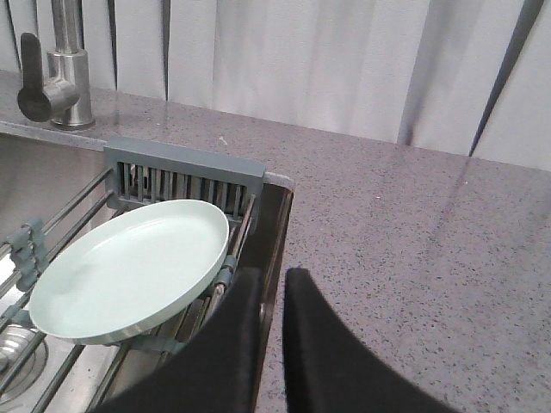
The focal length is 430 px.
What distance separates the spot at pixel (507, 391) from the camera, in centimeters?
28.5cm

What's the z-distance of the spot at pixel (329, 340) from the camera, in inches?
3.1in

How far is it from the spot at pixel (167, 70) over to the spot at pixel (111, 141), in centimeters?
18.9cm

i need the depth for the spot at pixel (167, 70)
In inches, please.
25.9in

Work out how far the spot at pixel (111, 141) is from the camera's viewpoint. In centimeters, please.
51.9cm

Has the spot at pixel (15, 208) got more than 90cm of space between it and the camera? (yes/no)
no

